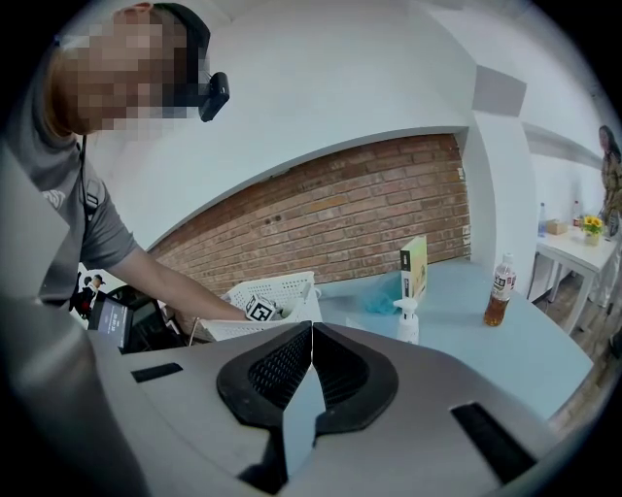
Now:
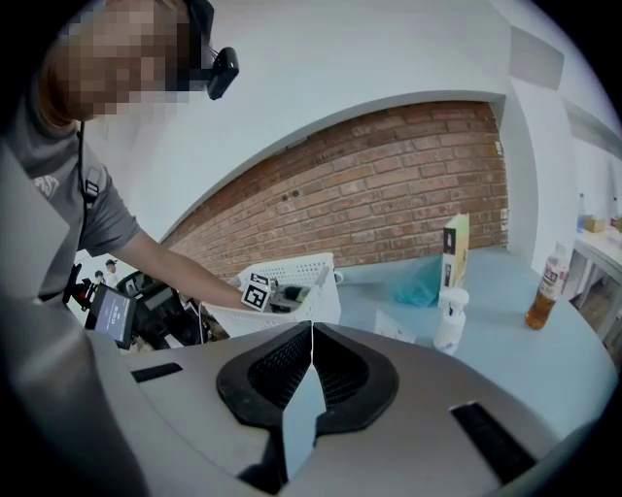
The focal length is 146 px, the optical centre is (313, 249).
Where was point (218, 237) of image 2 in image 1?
[201, 255]
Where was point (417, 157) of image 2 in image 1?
[385, 187]
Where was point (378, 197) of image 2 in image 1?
[350, 222]
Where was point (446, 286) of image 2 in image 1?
[406, 296]
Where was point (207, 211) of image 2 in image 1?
[191, 229]
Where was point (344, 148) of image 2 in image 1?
[322, 179]
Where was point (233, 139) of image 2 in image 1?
[222, 165]
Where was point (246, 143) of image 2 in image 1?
[234, 170]
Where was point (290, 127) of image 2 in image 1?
[275, 160]
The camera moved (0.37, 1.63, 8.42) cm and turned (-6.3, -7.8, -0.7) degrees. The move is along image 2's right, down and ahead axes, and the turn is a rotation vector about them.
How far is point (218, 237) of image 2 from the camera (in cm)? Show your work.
In image 1: (201, 255)
Lens distortion: too large to triangulate
Estimated depth ≈ 107.3 cm
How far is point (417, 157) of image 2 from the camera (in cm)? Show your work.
In image 1: (385, 187)
Lens distortion: too large to triangulate
Estimated depth ≈ 47.6 cm
